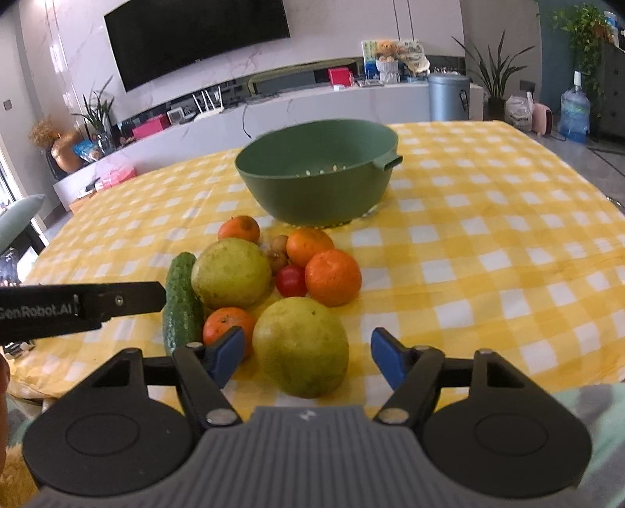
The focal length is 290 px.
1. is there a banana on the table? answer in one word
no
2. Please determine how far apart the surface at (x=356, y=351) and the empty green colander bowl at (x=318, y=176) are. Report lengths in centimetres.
15 cm
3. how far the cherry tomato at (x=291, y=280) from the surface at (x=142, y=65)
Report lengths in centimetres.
213 cm
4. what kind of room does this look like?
a living room
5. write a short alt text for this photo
a gripper reaches toward a pile of fruit and vegetables beside a green bowl on a table.
